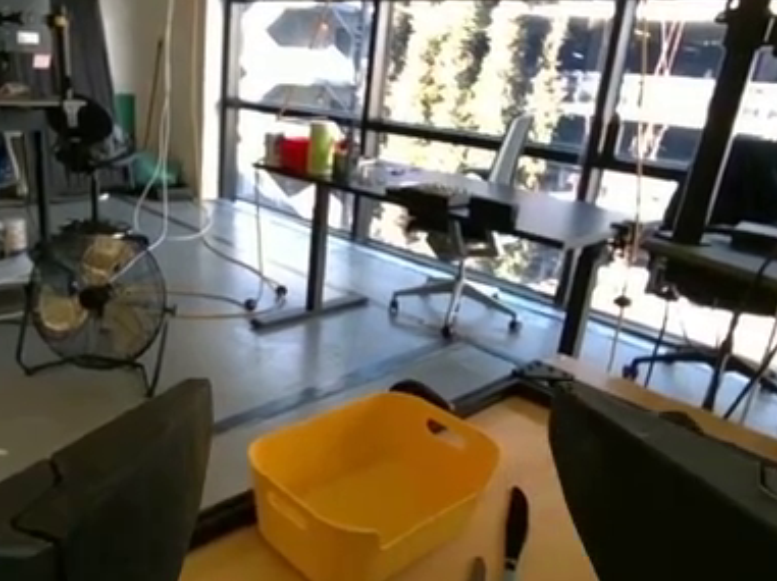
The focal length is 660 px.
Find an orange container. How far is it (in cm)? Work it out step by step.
Location: (374, 473)
Edges: (330, 413), (421, 555)
Size in pixels = √((421 − 330)² + (555 − 413)²) = 169 px
Actual size ≈ 15.5 cm
Depth = focal length × actual size ÷ size in pixels = 660 × 15.5 ÷ 169 = 60.5 cm
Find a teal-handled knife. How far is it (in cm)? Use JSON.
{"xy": [519, 508], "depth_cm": 63.6}
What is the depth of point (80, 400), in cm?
234.8
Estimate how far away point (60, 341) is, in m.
2.478
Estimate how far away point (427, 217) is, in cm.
246.9
